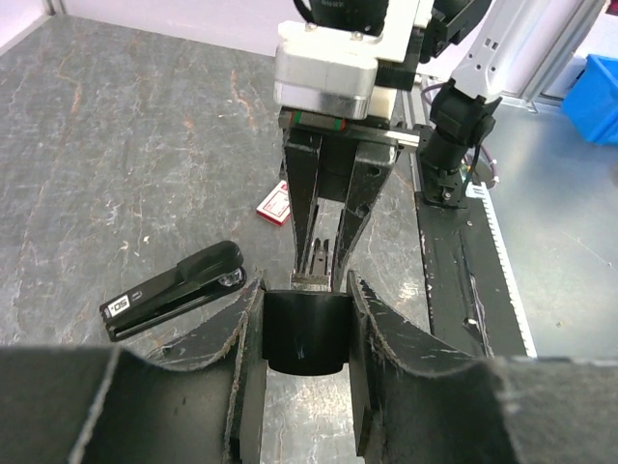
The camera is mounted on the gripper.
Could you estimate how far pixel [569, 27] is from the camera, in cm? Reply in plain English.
Measured from the camera, pixel [569, 27] is 74 centimeters away.
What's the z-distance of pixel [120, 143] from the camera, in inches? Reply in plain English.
The estimated depth of pixel [120, 143] from the camera is 22 inches.
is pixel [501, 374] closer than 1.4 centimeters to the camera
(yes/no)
no
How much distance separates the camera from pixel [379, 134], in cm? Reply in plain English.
Seen from the camera, pixel [379, 134] lies at a depth of 21 centimeters.
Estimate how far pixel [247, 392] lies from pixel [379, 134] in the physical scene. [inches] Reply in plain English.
The distance of pixel [379, 134] from pixel [247, 392] is about 6 inches.
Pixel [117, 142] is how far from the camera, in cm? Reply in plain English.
The estimated depth of pixel [117, 142] from the camera is 55 centimeters.
